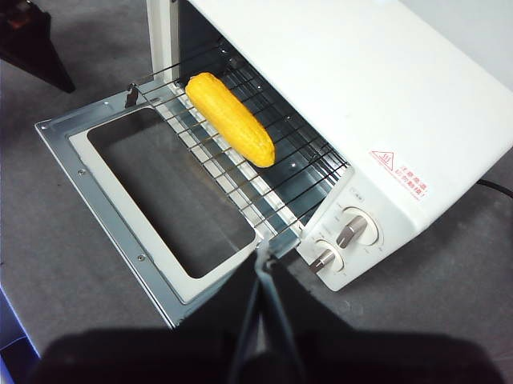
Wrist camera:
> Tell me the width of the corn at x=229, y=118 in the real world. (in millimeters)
I'd estimate 42 mm.
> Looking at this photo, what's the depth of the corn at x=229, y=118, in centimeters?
I'd say 38.1 cm.
